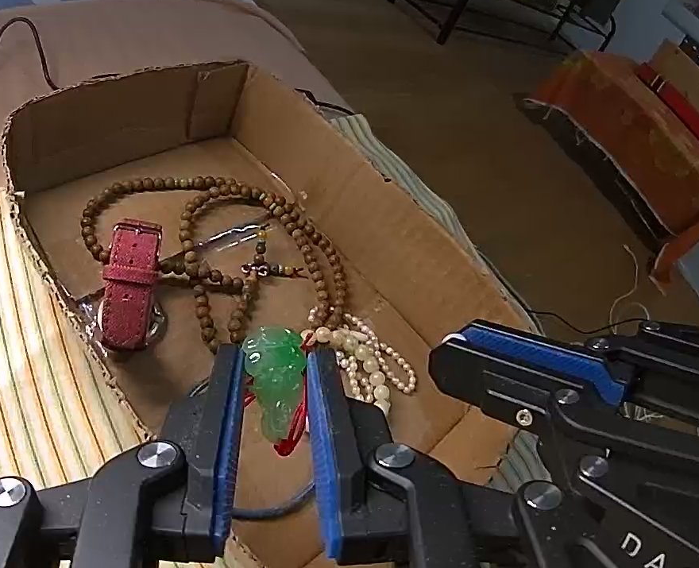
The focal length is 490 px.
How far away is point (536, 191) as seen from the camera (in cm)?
119.2

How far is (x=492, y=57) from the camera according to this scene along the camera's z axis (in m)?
1.731

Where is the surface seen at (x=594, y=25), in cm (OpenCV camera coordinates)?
(150.0, -143.4, 231.5)

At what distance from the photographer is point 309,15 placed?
4.355 feet

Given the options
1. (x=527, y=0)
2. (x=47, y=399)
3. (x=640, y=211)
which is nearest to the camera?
(x=47, y=399)

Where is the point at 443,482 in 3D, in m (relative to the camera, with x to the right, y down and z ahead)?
(0.017, 0.034, 0.078)

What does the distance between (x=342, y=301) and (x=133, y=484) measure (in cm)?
20.0

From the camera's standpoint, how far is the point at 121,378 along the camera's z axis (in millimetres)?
203

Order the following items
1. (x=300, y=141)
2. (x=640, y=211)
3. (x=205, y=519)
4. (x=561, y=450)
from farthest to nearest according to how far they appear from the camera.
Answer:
(x=640, y=211) → (x=300, y=141) → (x=561, y=450) → (x=205, y=519)

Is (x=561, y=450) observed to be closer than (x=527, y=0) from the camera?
Yes

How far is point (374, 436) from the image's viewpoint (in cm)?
9.2

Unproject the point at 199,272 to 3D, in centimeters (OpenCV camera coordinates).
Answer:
(-7.5, -0.6, 23.9)

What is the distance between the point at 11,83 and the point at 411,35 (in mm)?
1510

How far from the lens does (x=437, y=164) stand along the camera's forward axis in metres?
1.075

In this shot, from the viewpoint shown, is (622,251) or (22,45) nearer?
(22,45)

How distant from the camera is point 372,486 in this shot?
3.18 inches

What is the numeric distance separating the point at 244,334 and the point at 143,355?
0.050m

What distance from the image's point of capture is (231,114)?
0.310 metres

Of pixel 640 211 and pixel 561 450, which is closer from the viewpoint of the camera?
pixel 561 450

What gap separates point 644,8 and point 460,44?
1.710 metres

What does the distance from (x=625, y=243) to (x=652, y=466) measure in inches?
54.19

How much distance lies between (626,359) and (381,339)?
0.489ft

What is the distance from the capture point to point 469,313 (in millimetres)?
260
